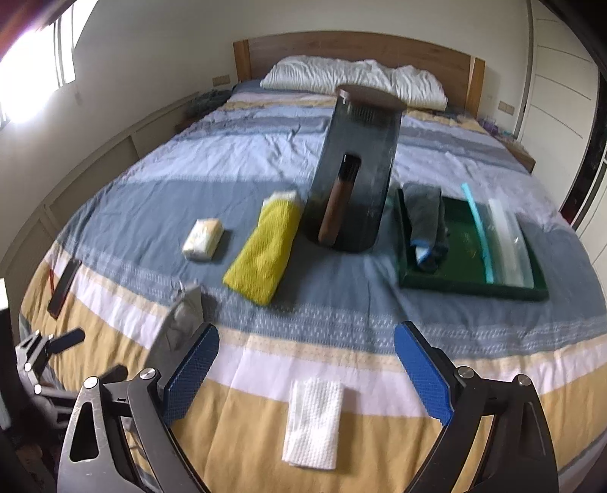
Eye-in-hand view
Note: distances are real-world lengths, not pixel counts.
- measured distance pixel (358, 149) to pixel (384, 156): 1.4 in
- pixel (305, 292) or pixel (358, 149) in front: pixel (358, 149)
- depth at pixel (474, 103): 44.3 in
- pixel (384, 156) depth (from camera): 10.6 in
- pixel (305, 292) / pixel (437, 433) distance: 10.1 in
- camera-to-pixel (381, 336) distance: 10.8 in
